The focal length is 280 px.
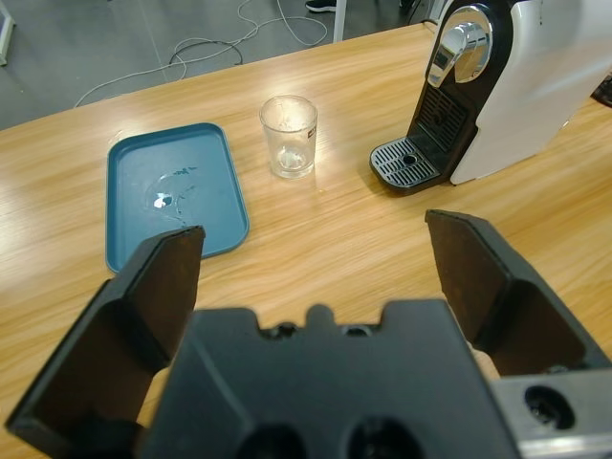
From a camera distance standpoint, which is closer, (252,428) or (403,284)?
(252,428)

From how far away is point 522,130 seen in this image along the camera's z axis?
0.350 m

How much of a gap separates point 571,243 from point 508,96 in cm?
21.7

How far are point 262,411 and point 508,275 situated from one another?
0.067 meters

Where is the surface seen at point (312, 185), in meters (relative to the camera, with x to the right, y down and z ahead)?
(0.000, -0.089, 0.406)

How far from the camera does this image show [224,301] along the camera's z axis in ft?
1.060

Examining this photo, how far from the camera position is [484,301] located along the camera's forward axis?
0.080 metres

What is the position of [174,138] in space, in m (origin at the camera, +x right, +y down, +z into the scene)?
(-0.216, -0.172, 0.444)

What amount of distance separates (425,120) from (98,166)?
0.467 m

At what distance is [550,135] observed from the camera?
39.6 cm

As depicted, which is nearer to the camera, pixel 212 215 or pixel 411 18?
pixel 212 215

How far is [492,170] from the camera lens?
1.341ft

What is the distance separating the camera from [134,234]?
36.3cm

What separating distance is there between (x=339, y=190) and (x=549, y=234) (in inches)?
11.06

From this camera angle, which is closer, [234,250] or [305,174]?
[234,250]

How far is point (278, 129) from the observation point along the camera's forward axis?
378 millimetres

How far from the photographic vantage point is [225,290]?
0.329 m

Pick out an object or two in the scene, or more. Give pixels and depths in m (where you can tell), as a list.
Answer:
- blue tray (171, 196): 0.391 m
- coffee machine (516, 87): 0.278 m
- empty glass (288, 135)
